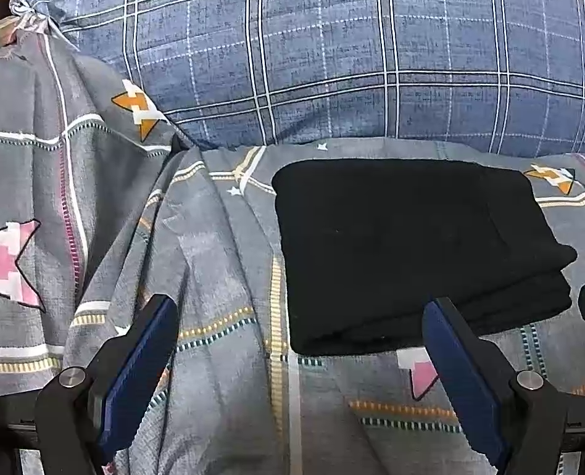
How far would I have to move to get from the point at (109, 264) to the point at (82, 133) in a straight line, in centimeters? About 12.4 cm
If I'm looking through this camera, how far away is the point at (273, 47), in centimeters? About 40.4 cm
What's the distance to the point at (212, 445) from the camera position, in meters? About 0.178 m
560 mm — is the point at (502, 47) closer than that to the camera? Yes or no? Yes
